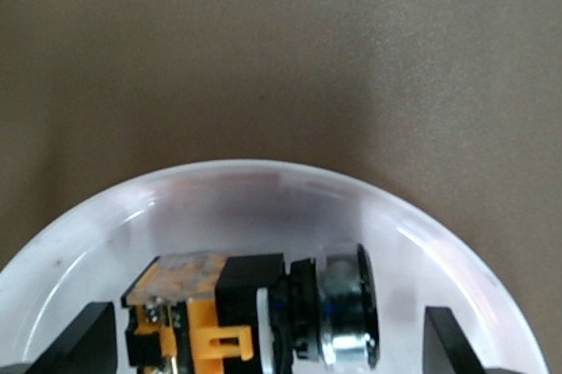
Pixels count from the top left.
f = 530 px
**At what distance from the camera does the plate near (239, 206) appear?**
6.3in

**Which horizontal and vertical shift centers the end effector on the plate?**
left: 0.4in, up: 1.4in

